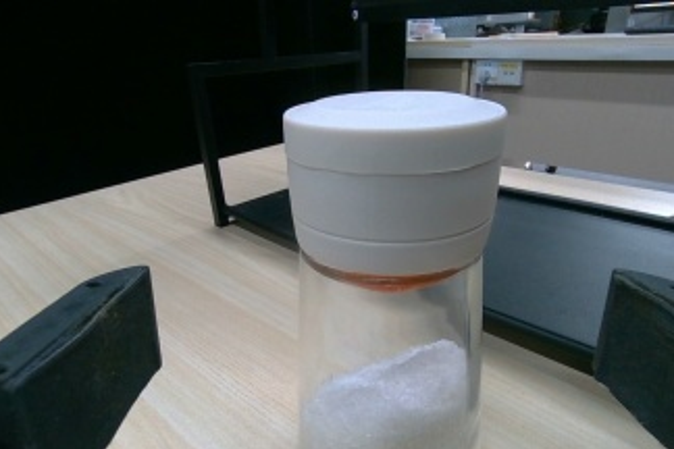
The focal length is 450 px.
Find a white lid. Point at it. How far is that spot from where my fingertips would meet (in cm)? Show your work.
Where the fingertips would meet: at (368, 275), depth ~ 11.2 cm
White lid: at (392, 150), depth ~ 9.8 cm
Forward = object depth - fingertip depth = 9.8 - 11.2 = -1.4 cm
Right of the fingertips ~ 0.4 cm
Down from the fingertips ~ -2.8 cm
Distance = sqrt(forward**2 + right**2 + down**2) = sqrt((-1.4)**2 + 0.4**2 + (-2.8)**2) = 3.2 cm
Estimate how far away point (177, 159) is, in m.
1.449
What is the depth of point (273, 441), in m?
0.199
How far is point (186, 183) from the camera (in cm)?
55.5
